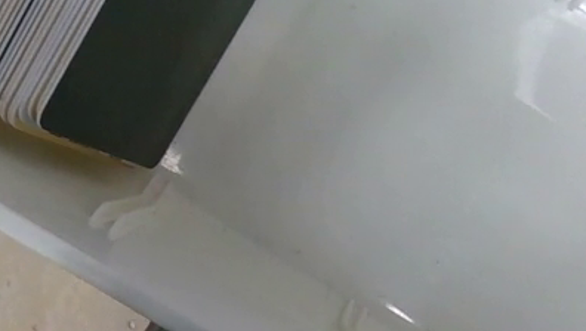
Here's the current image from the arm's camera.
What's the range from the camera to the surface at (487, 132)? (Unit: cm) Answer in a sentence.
Relative to the camera, the surface at (487, 132) sits at a depth of 15.9 cm.
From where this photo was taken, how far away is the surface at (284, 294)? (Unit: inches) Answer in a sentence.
The surface at (284, 294) sits 6.1 in from the camera.
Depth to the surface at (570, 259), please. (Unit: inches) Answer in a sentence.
The z-distance from the camera to the surface at (570, 259) is 6.4 in.
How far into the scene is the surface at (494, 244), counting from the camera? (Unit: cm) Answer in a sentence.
The surface at (494, 244) has a depth from the camera of 16.1 cm.
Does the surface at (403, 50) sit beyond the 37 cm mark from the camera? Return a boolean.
False
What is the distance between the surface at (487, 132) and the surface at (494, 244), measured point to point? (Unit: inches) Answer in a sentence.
Measured in 3D, the distance from the surface at (487, 132) to the surface at (494, 244) is 1.1 in.
